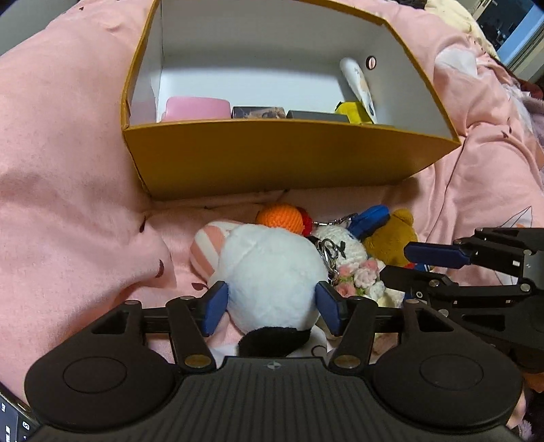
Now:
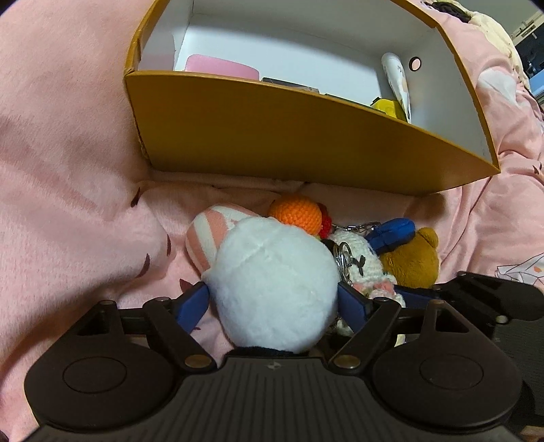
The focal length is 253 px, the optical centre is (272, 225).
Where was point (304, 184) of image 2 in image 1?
[284, 192]
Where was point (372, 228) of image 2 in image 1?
[351, 219]
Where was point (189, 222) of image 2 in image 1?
[190, 239]
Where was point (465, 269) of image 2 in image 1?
[450, 240]
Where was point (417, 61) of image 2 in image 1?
[372, 60]
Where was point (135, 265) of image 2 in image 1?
[151, 273]
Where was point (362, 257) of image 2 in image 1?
[342, 242]
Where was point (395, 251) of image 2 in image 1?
[374, 234]
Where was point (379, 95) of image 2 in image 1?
[342, 99]
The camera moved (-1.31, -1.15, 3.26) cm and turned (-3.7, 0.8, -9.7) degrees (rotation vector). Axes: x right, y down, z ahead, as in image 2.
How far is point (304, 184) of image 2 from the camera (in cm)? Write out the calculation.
In image 1: (284, 192)
Lens distortion: small
Corrected for the turn = (284, 192) rotated by (3.7, -0.8, 9.7) degrees = (287, 178)
Disparity in x = 287 - 304 = -17 px
Pixels from centre = 287 - 272 = 15 px
Depth = (focal length × move right - pixels from centre × move ahead) / disparity = (253 × (-1.31) - 15 × 3.26) / (-17) = (-331.43 - 48.9) / (-17) = -380.33 / (-17) = 22.4 cm
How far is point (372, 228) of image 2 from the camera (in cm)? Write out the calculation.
In image 1: (351, 219)
Lens distortion: too large to triangulate
Depth ≈ 20.9 cm
